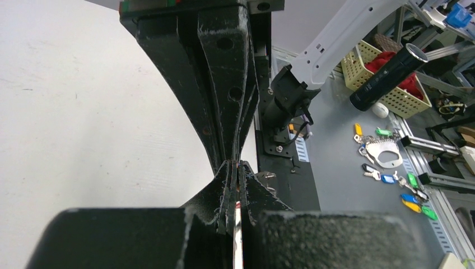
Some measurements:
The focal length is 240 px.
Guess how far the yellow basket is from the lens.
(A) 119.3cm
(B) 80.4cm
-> B
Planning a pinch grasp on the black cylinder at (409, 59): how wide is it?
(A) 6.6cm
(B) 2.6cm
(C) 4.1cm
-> A
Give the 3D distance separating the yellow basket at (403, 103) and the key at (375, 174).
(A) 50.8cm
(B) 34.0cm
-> B
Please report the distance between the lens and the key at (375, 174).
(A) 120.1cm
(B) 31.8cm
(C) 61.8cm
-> C
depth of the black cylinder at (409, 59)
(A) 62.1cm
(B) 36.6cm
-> A
